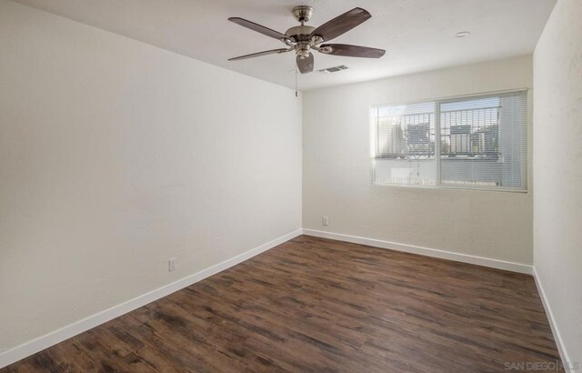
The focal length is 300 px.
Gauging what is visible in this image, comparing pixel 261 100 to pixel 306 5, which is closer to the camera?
pixel 306 5

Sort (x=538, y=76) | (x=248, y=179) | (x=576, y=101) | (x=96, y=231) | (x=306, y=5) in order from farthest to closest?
(x=248, y=179), (x=538, y=76), (x=96, y=231), (x=306, y=5), (x=576, y=101)

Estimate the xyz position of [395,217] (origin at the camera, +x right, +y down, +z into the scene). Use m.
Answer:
(1.51, 0.45, 4.30)

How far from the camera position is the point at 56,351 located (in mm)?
2156

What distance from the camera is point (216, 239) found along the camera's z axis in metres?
3.61

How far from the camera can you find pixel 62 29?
2.25 metres

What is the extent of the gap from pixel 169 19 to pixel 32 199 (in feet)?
5.47

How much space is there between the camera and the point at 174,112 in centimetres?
304

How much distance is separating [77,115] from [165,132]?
0.76 meters

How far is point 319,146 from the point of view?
4.96 meters

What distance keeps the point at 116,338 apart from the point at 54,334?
44cm

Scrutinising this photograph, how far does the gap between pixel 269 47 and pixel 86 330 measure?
295cm

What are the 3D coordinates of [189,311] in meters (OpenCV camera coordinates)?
(-0.92, 1.13, 2.70)

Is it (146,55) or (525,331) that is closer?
(525,331)

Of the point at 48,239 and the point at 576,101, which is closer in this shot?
the point at 576,101

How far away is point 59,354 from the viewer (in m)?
2.12

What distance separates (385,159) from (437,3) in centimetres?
250

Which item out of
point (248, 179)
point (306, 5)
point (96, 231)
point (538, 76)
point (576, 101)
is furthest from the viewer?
point (248, 179)

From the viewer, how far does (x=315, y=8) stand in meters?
2.15

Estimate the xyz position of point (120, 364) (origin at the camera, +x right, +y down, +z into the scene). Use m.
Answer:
(-1.16, 1.21, 2.02)

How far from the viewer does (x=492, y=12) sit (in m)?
2.27

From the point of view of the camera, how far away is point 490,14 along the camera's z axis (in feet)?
7.54

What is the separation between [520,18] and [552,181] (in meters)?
1.32
